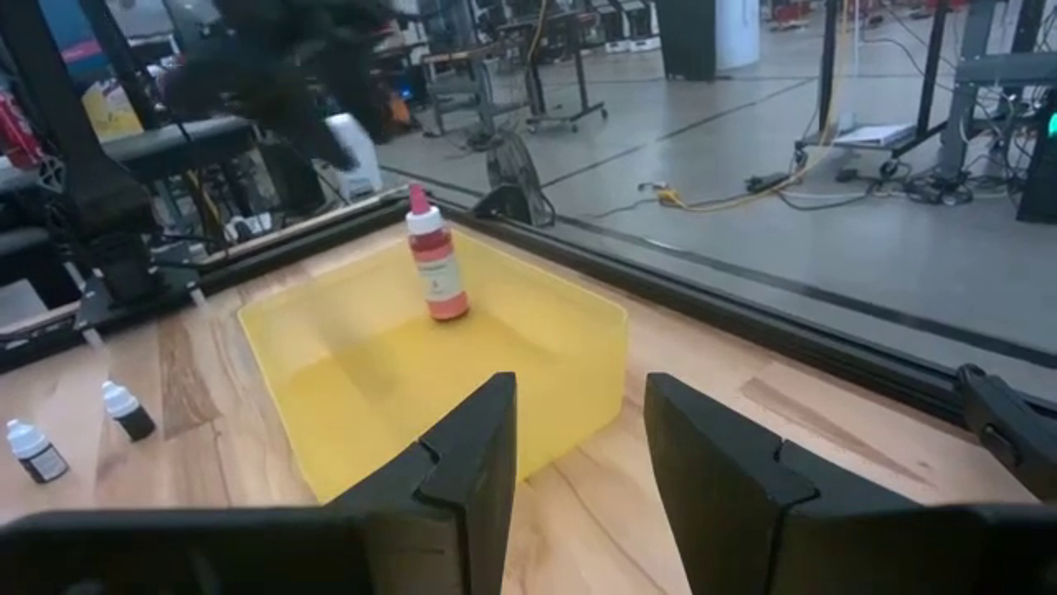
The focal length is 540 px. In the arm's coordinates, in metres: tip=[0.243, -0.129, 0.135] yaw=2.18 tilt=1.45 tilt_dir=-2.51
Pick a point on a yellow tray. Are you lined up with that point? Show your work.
Yellow tray: pixel (568, 389)
Where the gripper would land if it went straight down: below the picture
Offset right in the picture ≈ -0.006 m
Offset up in the picture ≈ 0.141 m
Picture right, in the arm's axes = (cos(yaw), sin(yaw)) = (cos(2.18), sin(2.18)) = (-0.572, 0.820)
Picture up, in the arm's axes = (-sin(yaw), cos(yaw)) = (-0.820, -0.572)
Move = offset right · picture right + offset up · picture up = -0.006 · (-0.572, 0.820) + 0.141 · (-0.820, -0.572) = (-0.112, -0.086) m
New position = tip + move = (0.243, -0.129) + (-0.112, -0.086) = (0.131, -0.215) m
Distance to move = √((-0.112)² + (-0.086)²) = 0.141 m
Lined up (within 0.02 m)? 0.141 ≥ 0.02, so no
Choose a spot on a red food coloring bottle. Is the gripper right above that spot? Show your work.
Red food coloring bottle: pixel (433, 258)
Where the gripper would land if it went straight down: below the picture
Offset right in the picture ≈ -0.106 m
Offset up in the picture ≈ 0.314 m
Picture right, in the arm's axes = (cos(yaw), sin(yaw)) = (cos(2.18), sin(2.18)) = (-0.572, 0.820)
Picture up, in the arm's axes = (-sin(yaw), cos(yaw)) = (-0.820, -0.572)
Move = offset right · picture right + offset up · picture up = -0.106 · (-0.572, 0.820) + 0.314 · (-0.820, -0.572) = (-0.197, -0.267) m
New position = tip + move = (0.243, -0.129) + (-0.197, -0.267) = (0.046, -0.396) m
Distance to move = √((-0.197)² + (-0.267)²) = 0.332 m
Lined up (within 0.02 m)? 0.332 ≥ 0.02, so no
